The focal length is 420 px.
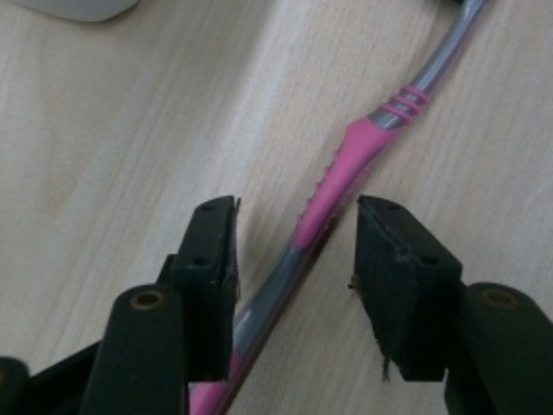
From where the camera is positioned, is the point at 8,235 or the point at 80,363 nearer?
the point at 80,363

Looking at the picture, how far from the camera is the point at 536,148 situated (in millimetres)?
114

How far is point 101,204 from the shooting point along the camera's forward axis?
127 mm

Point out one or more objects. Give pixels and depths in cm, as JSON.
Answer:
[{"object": "handle", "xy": [357, 150], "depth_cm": 11.4}]

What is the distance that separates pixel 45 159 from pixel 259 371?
0.302ft

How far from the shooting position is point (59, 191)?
129 millimetres

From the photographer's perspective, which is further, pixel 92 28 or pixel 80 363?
pixel 92 28

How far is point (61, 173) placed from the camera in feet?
0.425

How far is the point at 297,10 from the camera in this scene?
0.405 feet

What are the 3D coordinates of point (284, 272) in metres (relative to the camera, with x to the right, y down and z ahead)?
(0.002, 0.018, 0.118)

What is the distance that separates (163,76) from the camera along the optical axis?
0.417 ft

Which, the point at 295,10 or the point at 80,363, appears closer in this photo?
the point at 80,363

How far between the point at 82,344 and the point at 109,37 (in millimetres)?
95

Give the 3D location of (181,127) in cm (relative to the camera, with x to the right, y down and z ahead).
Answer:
(-2.9, -2.4, 12.6)

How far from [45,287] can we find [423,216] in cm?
11.4

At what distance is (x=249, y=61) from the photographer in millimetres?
124

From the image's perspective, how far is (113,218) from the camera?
0.415 ft

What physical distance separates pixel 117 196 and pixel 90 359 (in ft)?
0.227
